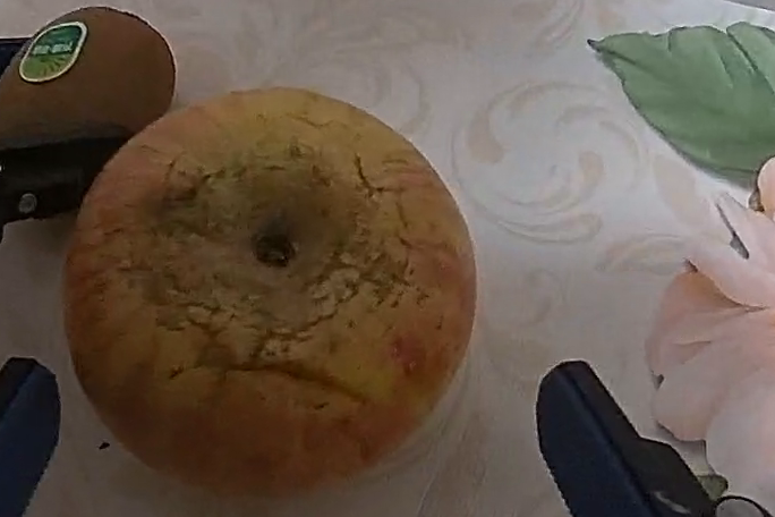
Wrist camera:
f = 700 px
A crop window starts centred on the image; to move it farther from the kiwi at (99, 65), should it slide left or right? right
If the wrist camera were rolled a full turn about its viewing axis before the shot, which side of the large russet apple at (269, 264) would the kiwi at (99, 65) appear on, left or right? left
For someone facing the lens head-on, which arm, left or right, could reach the large russet apple at (269, 264) without crossing their body? right
